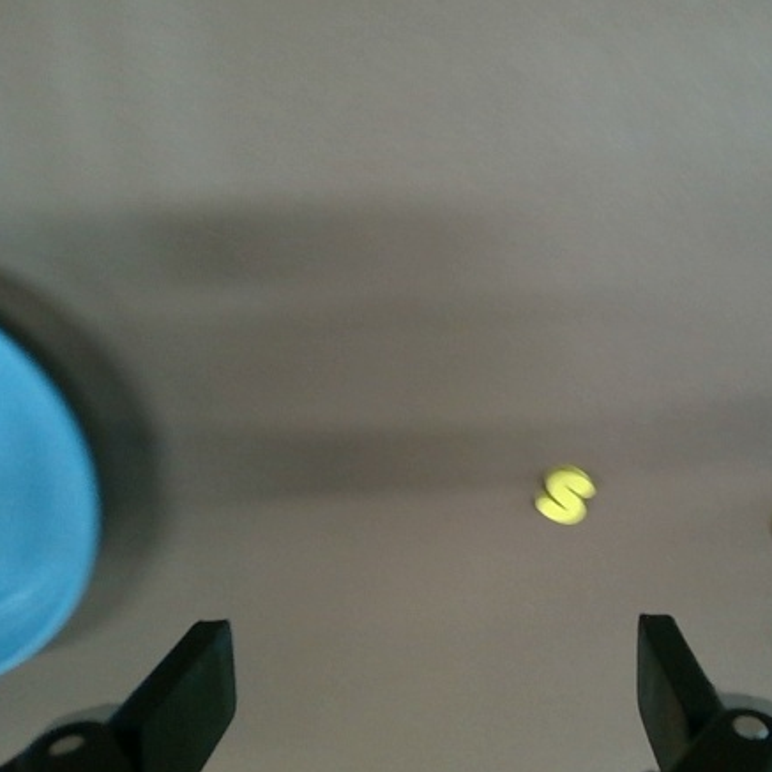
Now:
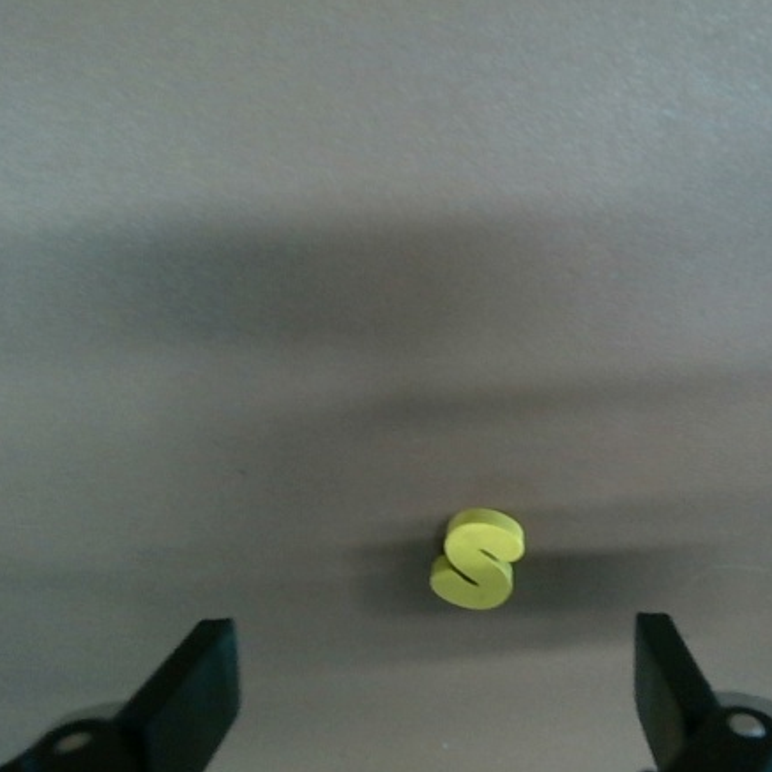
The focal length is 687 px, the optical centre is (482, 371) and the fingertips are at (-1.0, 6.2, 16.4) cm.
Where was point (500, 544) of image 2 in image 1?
[581, 486]
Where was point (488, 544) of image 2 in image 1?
[575, 487]
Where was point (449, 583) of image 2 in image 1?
[549, 507]
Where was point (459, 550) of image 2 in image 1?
[556, 487]
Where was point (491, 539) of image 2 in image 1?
[576, 483]
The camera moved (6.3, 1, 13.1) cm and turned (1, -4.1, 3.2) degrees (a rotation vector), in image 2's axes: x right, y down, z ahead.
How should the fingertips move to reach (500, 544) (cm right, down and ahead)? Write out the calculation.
Match in image 1: (581, 486)
Lens distortion: small
Corrected for the turn = (581, 486) rotated by (-1, 4.1, -3.2) degrees = (639, 493)
Disparity in x = 639 - 500 = 139 px
Pixels from centre = 639 - 482 = 157 px
Depth = (focal length · move right - pixels from centre · move ahead) / disparity = (687 · 6.3 - 157 · 13.1) / 139 = (4328.1 - 2056.7) / 139 = 2271.4 / 139 = 16.3 cm
Right of the camera = (x - centre x) · depth / focal length = (500 - 482) · 16.3 / 687 = 0.4 cm
Down from the camera = (y - centre y) · depth / focal length = (544 - 371) · 16.3 / 687 = 4.1 cm
From the fingertips = (right, down, depth) - fingertips = (0.4, 4.1, 16.3) - (-1.0, 6.2, 16.4) = (1.4, -2.1, -0.1) cm
If I closed now, would that point be between the fingertips? no
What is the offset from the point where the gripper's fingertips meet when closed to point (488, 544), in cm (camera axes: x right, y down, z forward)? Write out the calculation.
Match in image 1: (575, 487)
Lens distortion: small
Corrected for the turn = (575, 487) rotated by (-1, 4.1, -3.2) degrees = (633, 494)
Disparity in x = 633 - 488 = 145 px
Pixels from centre = 633 - 482 = 151 px
Depth = (focal length · move right - pixels from centre · move ahead) / disparity = (687 · 6.3 - 151 · 13.1) / 145 = (4328.1 - 1978.1) / 145 = 2350 / 145 = 16.2 cm
Right of the camera = (x - centre x) · depth / focal length = (488 - 482) · 16.2 / 687 = 0.1 cm
Down from the camera = (y - centre y) · depth / focal length = (544 - 371) · 16.2 / 687 = 4.1 cm
From the fingertips = (right, down, depth) - fingertips = (0.1, 4.1, 16.2) - (-1.0, 6.2, 16.4) = (1.1, -2.1, -0.2) cm
If I closed now, would that point be between the fingertips? no
